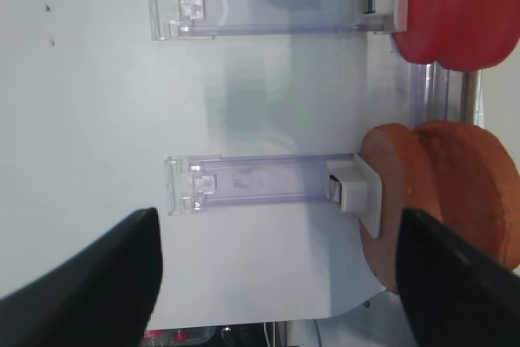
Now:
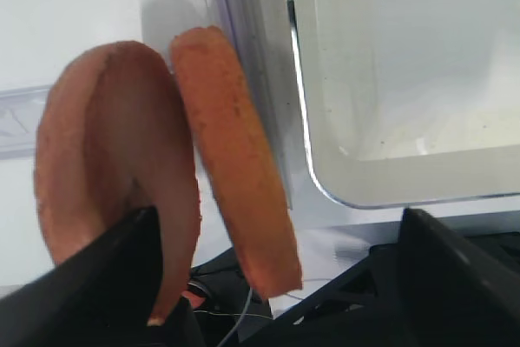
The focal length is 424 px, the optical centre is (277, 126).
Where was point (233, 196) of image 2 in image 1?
[512, 195]
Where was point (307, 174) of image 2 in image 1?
hidden
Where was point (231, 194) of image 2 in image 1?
[511, 194]
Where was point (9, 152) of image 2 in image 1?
[243, 203]
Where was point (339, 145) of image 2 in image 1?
hidden
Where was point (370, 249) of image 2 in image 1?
out of view
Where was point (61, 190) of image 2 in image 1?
[425, 186]
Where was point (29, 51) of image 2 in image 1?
[291, 132]
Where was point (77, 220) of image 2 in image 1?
[432, 203]
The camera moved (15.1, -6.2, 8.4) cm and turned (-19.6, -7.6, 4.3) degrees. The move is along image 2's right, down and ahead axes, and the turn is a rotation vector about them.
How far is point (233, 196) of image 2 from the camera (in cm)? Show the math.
In image 1: (512, 195)
Lens distortion: small
With the camera's turn undone = (512, 195) rotated by (19.6, 7.6, -4.3) degrees = (595, 26)
Parallax in x = 595 - 233 = 362 px
Pixels from centre = 595 - 277 = 318 px
Depth = (focal length * move right - pixels from centre * move ahead) / parallax = (424 * 15.1 - 318 * 8.4) / 362 = (6402.4 - 2671.2) / 362 = 3731.2 / 362 = 10.3 cm
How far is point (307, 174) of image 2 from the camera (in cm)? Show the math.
In image 1: hidden, so can't triangulate
Depth by eye: about 21.9 cm
